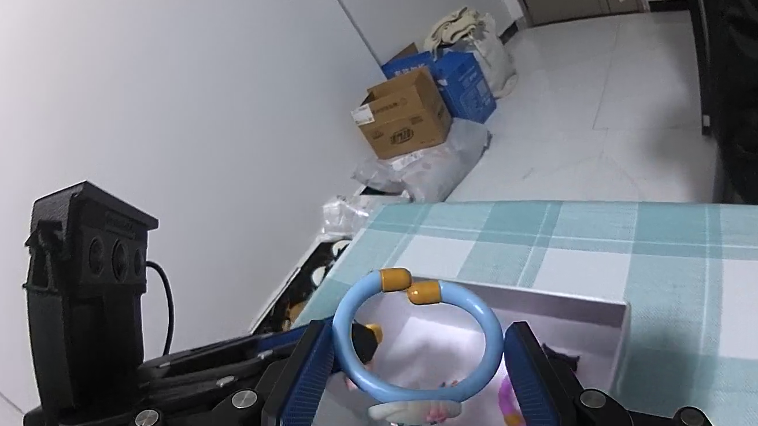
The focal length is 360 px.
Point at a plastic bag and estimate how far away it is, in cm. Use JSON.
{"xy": [431, 174], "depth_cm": 108.3}
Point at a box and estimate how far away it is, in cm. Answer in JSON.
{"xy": [402, 116], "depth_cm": 109.7}
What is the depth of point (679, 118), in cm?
87.3
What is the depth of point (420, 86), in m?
1.051
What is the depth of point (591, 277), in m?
0.238
